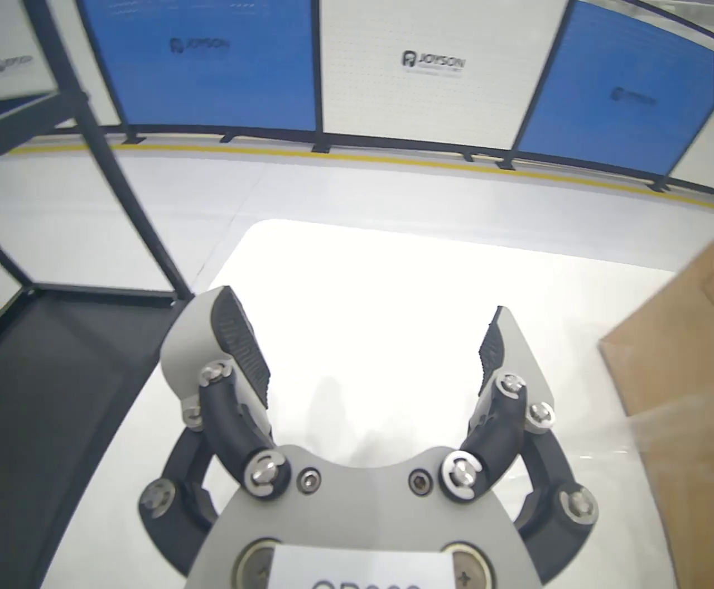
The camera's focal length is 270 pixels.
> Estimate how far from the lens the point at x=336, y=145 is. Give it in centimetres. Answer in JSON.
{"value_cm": 200.6}
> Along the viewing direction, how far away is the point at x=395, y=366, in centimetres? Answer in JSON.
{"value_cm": 22.7}
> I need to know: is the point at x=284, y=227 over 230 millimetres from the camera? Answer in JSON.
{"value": true}
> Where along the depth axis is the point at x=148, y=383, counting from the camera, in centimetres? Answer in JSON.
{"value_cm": 19.9}
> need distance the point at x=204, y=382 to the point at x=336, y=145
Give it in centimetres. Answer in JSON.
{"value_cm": 226.1}
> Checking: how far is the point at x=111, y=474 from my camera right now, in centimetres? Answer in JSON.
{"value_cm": 15.8}
